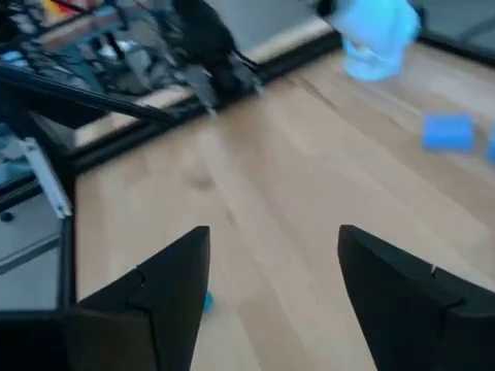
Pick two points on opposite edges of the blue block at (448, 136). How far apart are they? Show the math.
True size ~ 4.8 cm
Edge pixels: (448, 114), (448, 149)
Size in pixels = 149 - 114 = 35 px
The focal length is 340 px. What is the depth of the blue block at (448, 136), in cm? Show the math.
Distance from the camera = focal length * true size / size in pixels = 340 * 4.8 / 35 = 46.6 cm
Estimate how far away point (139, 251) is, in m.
0.474
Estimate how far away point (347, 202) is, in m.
0.431
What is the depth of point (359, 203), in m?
0.426
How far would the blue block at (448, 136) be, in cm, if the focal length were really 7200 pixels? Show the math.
Distance from the camera = focal length * true size / size in pixels = 7200 * 4.8 / 35 = 987.4 cm
